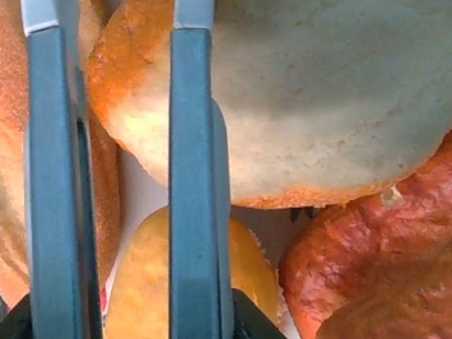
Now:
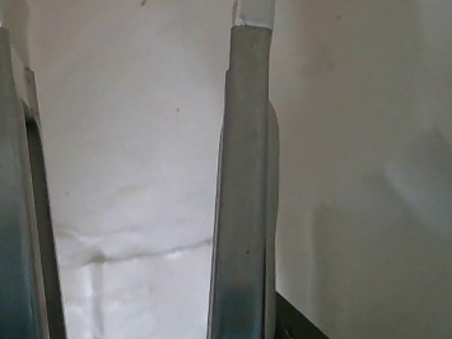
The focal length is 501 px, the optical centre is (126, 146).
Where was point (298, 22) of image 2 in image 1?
out of view
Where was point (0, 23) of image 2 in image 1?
moved
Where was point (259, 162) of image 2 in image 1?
moved
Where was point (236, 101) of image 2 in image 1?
moved
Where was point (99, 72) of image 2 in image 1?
out of view
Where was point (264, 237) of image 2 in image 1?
on the gripper
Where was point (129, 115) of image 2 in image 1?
out of view
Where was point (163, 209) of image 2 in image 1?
out of view
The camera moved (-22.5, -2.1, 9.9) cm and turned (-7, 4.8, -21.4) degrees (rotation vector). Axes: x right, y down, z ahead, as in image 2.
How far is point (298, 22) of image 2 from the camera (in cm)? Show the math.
Same point in image 1: out of view, so can't triangulate
Estimated depth: about 20.0 cm
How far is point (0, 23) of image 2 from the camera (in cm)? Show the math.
Same point in image 1: it moved, so can't triangulate
Estimated depth: about 9.6 cm
